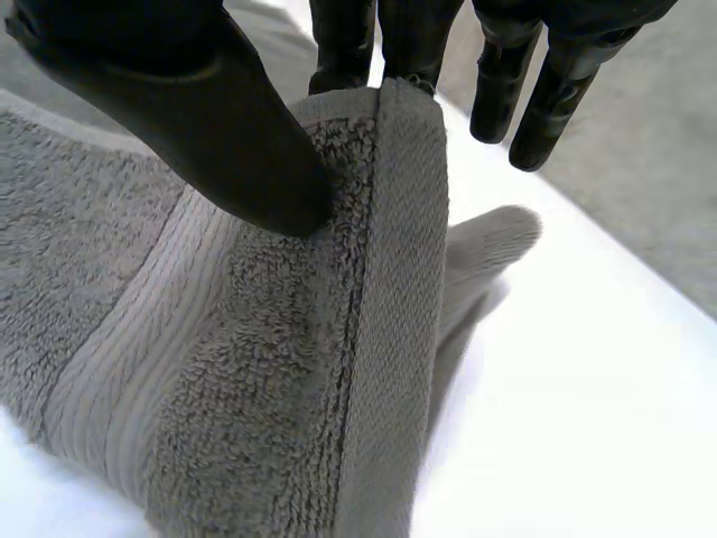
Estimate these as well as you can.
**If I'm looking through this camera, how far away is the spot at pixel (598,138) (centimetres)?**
58 centimetres

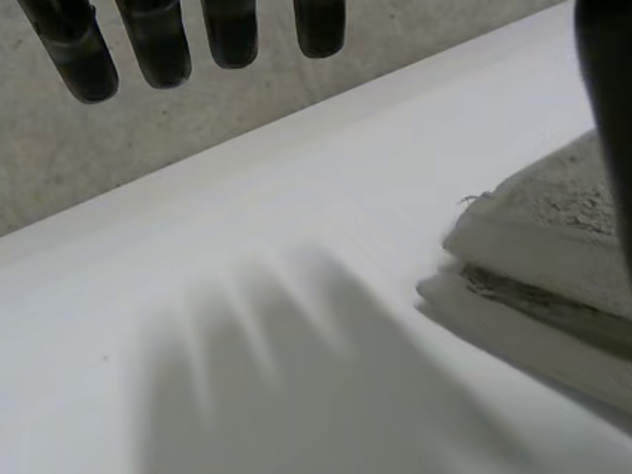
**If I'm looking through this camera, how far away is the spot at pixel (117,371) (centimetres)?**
22 centimetres

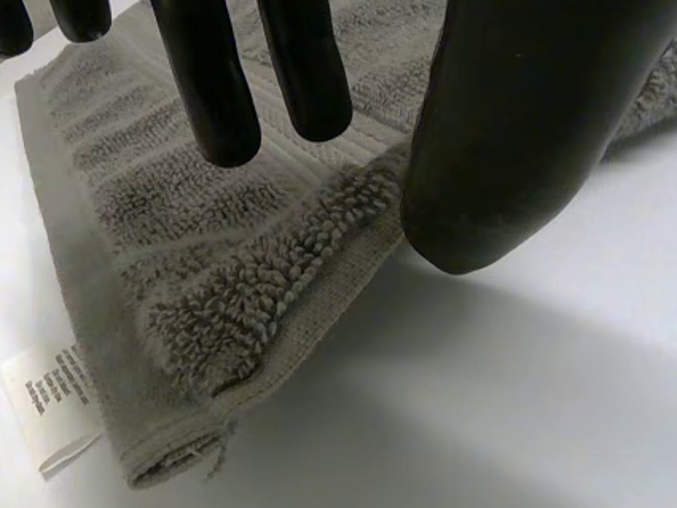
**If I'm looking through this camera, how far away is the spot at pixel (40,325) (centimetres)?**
18 centimetres

